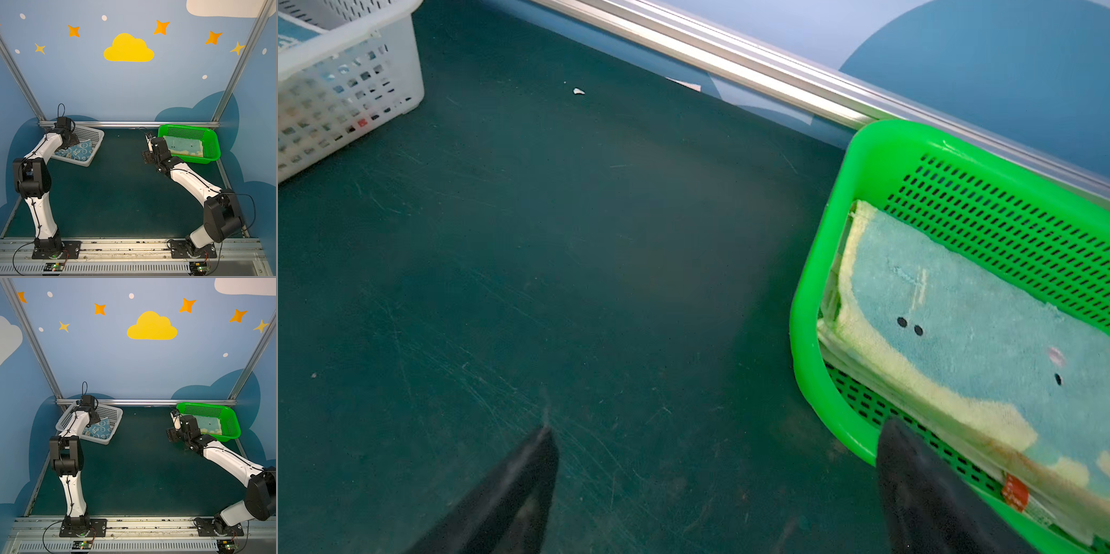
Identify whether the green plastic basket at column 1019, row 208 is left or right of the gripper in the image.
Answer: right
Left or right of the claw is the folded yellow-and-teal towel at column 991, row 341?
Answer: right
